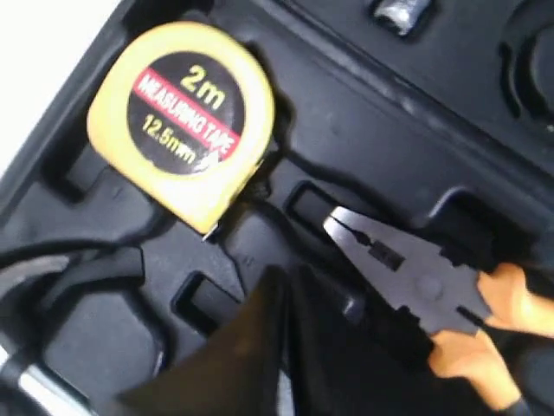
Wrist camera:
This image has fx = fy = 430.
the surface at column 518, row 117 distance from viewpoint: 137 millimetres
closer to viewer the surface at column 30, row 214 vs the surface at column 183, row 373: The surface at column 183, row 373
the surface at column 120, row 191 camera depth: 148 millimetres
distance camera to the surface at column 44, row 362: 158 millimetres
